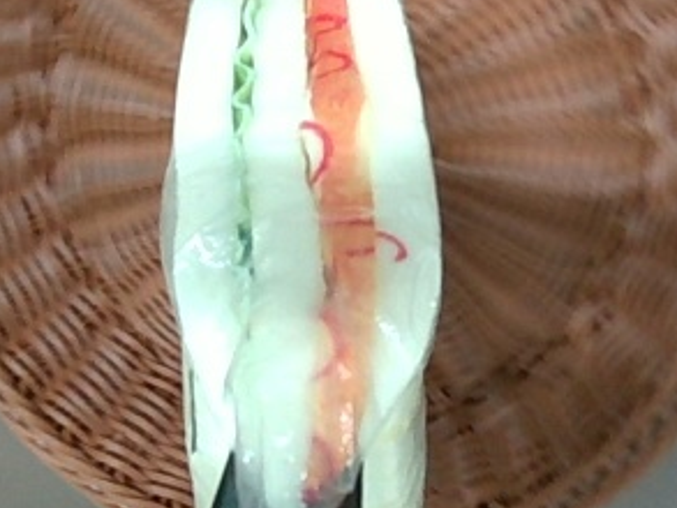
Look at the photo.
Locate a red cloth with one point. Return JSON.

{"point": null}

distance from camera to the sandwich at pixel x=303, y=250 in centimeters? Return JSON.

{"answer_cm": 16}

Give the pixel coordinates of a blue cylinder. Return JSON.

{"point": null}

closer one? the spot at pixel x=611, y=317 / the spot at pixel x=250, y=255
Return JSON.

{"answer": "spot at pixel x=250, y=255"}

